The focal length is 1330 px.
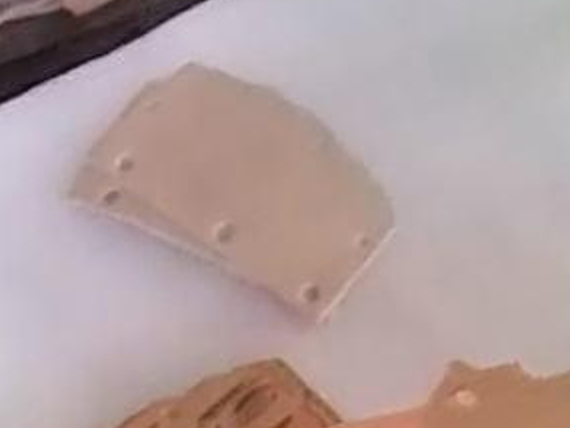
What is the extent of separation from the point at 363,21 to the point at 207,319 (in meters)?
0.117

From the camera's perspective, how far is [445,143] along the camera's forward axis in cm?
41.1

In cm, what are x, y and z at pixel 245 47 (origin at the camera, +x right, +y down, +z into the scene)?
(-1.3, -5.3, 42.0)

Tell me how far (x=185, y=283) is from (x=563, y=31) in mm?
153

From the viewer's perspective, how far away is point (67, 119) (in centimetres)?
39.7

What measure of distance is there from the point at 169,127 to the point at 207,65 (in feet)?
0.092

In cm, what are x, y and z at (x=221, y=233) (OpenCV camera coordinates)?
(-1.8, 0.5, 37.9)

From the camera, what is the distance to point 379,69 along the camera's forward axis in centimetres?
41.7

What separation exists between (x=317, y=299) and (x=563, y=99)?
0.359ft

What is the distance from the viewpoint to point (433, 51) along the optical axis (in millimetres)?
423

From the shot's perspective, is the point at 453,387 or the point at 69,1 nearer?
the point at 453,387

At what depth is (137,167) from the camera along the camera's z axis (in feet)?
1.268

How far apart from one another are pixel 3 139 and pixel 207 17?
0.079m

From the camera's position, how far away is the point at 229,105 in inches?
15.89

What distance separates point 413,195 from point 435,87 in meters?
0.039

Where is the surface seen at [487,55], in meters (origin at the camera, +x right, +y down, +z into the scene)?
(0.064, -0.051, 0.425)

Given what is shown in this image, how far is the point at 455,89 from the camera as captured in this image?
16.49 inches

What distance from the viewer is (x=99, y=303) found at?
1.219 feet

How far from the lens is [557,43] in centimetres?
43.0
